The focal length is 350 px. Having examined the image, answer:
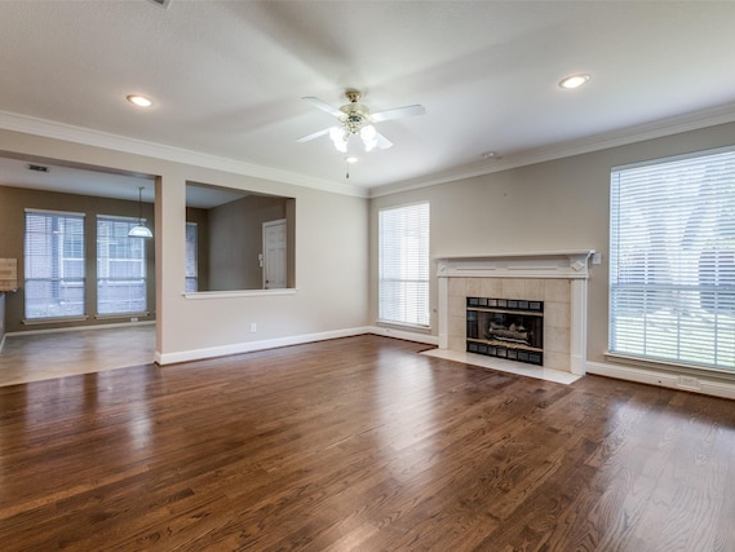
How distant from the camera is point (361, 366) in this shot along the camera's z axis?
4486mm

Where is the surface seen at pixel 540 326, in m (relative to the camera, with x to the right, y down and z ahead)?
(2.20, 0.65, 4.65)

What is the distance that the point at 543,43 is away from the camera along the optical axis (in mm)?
2438

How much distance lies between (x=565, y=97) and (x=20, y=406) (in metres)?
5.57

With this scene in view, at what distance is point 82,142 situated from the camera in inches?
146

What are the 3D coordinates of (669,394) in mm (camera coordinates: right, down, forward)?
(2950, 1166, 3631)

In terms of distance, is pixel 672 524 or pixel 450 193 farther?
pixel 450 193

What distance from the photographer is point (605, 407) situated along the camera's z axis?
326 cm

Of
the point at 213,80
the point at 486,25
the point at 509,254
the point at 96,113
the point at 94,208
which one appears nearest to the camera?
the point at 486,25

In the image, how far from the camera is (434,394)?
11.5ft

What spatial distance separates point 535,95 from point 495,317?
116 inches

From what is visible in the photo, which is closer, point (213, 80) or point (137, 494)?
point (137, 494)

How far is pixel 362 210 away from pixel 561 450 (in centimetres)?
510

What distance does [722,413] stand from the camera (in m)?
3.20

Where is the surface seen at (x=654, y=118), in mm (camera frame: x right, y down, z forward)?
(2858, -1578, 3700)

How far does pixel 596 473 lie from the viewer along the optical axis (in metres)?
2.20

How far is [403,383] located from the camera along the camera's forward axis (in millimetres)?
3851

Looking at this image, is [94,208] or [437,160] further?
[94,208]

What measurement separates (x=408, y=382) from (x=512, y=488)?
190 centimetres

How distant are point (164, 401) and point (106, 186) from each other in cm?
510

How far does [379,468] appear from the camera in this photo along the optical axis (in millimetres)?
2190

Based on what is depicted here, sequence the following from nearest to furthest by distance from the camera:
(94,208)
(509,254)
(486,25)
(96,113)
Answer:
1. (486,25)
2. (96,113)
3. (509,254)
4. (94,208)

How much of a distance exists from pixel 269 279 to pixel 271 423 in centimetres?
420
